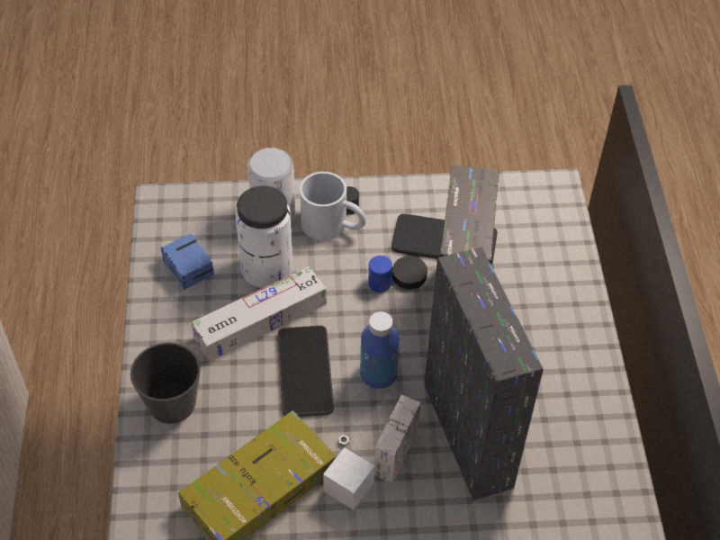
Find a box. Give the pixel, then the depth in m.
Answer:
[258,313], 1.638 m

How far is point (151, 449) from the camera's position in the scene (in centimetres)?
154.8

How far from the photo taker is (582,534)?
4.863 ft

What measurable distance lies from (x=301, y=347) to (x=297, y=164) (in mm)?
1106

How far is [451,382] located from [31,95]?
5.604 ft

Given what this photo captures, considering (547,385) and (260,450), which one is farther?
(547,385)

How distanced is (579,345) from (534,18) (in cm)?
155.2

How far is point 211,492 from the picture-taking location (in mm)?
1469

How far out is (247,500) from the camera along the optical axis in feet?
4.80

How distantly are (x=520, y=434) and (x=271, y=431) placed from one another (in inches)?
12.91

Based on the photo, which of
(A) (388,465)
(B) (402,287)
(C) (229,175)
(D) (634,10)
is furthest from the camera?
(D) (634,10)

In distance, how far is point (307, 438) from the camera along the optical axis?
4.980ft

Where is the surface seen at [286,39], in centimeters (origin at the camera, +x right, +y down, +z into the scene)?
(-18.3, -57.7, 295.1)

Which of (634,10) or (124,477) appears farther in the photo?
(634,10)

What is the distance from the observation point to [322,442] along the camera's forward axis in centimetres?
151.5

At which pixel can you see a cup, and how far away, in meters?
(166, 381), 1.601 meters

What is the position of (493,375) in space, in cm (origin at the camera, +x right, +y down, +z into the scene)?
(14.6, 11.6, 129.3)

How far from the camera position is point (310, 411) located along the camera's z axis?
1577 mm

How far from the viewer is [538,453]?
155.3 centimetres
